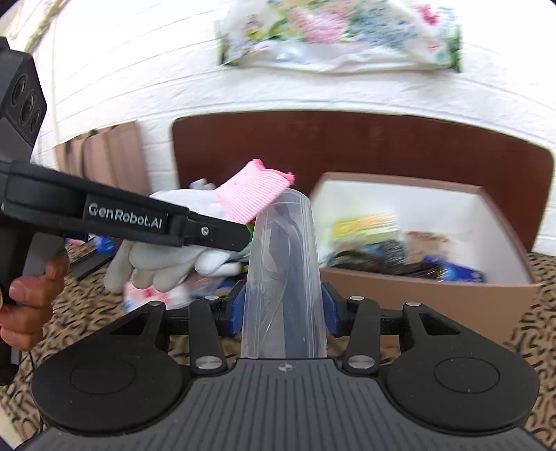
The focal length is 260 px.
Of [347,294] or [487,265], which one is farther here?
[487,265]

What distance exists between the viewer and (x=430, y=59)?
1.022 feet

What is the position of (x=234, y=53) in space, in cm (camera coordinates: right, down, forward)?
(-9.6, -31.8, 39.9)

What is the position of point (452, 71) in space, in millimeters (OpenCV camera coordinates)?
(285, -262, 318)

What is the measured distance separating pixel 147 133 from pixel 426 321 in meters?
0.701

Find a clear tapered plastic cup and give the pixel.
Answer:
[282, 274]

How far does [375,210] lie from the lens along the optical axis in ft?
1.546

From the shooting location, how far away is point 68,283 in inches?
14.90

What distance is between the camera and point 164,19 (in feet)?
1.383

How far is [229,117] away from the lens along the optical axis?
1.602ft

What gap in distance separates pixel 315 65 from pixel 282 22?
4.08 inches

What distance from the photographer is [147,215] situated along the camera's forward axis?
0.102 metres

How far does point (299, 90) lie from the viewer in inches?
17.62

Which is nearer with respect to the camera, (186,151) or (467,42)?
(467,42)

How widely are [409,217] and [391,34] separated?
336 mm

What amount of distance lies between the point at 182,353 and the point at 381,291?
0.242 m

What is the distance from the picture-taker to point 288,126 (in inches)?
18.19
